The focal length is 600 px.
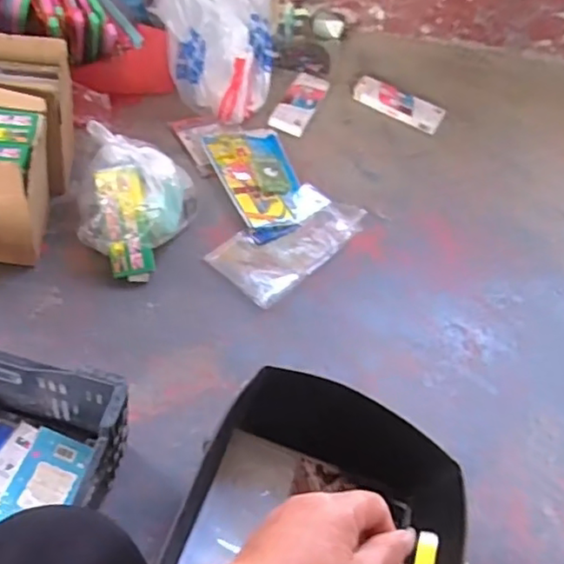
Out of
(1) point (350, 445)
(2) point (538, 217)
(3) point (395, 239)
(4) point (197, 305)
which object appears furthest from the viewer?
(2) point (538, 217)

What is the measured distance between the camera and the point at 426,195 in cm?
139.9

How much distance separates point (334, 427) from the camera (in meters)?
0.83

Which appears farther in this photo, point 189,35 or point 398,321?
point 189,35

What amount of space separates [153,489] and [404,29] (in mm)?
1477

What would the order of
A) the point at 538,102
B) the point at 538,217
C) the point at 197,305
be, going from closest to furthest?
the point at 197,305
the point at 538,217
the point at 538,102

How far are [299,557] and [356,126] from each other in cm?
132.9

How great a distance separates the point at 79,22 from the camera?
1150 mm

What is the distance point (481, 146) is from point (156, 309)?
3.189 ft

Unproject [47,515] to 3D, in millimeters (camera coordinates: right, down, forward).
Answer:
(-147, 147, 356)

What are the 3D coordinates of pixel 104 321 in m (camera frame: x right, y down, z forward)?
(-0.294, 0.065, 0.979)

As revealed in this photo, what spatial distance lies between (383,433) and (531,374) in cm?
45.9

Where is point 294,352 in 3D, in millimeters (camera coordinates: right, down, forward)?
(20, 122, 1035)

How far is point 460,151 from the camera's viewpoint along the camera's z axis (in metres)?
1.55

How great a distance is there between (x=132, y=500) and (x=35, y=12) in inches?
36.96

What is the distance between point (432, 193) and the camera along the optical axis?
55.53 inches

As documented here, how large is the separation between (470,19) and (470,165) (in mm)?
523

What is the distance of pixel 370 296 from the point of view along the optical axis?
114.5cm

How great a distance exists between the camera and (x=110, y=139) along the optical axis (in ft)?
3.40

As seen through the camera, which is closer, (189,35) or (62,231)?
(62,231)

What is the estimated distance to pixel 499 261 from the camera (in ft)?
4.36

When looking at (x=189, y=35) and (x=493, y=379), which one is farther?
(x=189, y=35)

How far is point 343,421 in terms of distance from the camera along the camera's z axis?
0.81 m
